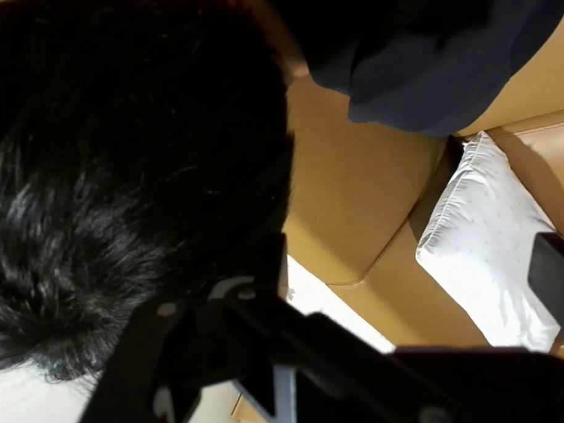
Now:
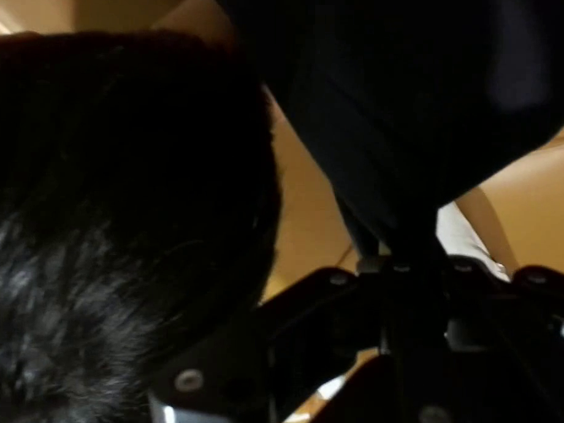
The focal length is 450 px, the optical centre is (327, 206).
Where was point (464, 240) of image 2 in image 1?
[525, 213]
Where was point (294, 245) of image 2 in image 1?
[346, 220]
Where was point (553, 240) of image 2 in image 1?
out of view
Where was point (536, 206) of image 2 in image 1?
out of view
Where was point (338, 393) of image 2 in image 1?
on the gripper
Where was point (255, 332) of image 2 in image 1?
on the gripper
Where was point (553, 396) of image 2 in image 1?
on the gripper
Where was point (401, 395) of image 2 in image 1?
on the gripper
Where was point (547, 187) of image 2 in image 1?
out of view
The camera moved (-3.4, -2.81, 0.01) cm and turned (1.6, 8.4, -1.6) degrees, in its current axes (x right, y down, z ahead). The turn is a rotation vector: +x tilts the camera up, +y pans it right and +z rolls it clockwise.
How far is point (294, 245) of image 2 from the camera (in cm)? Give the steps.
Match in image 1: (346, 220)
Lens distortion: small
Without the rotation = (346, 220) rotated by (-1.6, -8.4, 1.6) degrees = (279, 232)
Shift in x = 279 - 294 = -15 px
Pixels from centre = 279 - 327 = -48 px
Depth = (focal length * move right - pixels from centre * move ahead) / shift = (450 * (-3.4) - (-48) * 0.01) / (-15) = (-1530 - (-0.48)) / (-15) = -1529.52 / (-15) = 102.0 cm
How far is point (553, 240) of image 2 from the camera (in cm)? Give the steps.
Match in image 1: out of view, so can't triangulate
Estimated depth: about 121.2 cm
